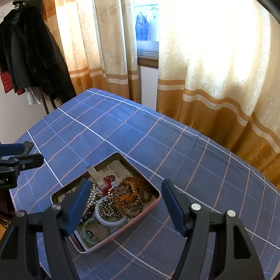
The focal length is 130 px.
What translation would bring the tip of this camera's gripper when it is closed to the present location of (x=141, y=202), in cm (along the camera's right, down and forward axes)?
(2.0, 8.2, 12.0)

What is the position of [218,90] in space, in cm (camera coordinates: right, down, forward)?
(38.9, -24.2, 52.6)

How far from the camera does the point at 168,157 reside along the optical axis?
1.164 ft

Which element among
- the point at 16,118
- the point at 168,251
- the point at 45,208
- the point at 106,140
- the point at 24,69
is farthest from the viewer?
the point at 16,118

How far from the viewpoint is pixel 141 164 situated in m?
0.340

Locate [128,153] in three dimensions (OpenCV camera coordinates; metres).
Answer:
(-0.032, 0.037, 0.364)

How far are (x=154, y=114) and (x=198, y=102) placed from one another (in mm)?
344

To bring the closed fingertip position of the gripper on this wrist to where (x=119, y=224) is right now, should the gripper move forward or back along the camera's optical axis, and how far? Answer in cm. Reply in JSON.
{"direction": "forward", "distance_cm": 8.4}

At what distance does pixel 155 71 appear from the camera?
78.3 cm

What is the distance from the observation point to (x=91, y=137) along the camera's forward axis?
403 millimetres

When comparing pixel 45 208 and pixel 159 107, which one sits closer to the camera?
pixel 45 208

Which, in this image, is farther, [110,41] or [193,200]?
[110,41]

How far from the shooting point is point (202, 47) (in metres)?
0.445

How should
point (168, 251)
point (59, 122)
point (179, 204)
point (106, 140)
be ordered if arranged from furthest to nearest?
point (59, 122) > point (106, 140) > point (168, 251) > point (179, 204)

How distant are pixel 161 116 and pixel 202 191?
28.4 centimetres

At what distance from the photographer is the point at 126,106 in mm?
505

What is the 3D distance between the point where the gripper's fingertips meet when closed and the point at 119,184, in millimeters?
180

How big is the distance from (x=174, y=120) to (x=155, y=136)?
0.325 ft

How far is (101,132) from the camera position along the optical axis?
0.413m

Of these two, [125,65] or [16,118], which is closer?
[125,65]

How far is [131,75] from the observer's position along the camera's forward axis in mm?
812

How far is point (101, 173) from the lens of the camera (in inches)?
12.45

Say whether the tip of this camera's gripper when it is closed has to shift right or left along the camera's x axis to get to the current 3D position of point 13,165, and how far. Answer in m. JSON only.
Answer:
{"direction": "left", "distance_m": 0.114}

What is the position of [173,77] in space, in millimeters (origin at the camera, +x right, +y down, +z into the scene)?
(200, -353, 674)

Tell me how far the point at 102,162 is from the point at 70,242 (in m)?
0.211

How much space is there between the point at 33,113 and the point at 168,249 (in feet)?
5.340

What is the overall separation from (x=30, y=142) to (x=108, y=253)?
0.475 metres
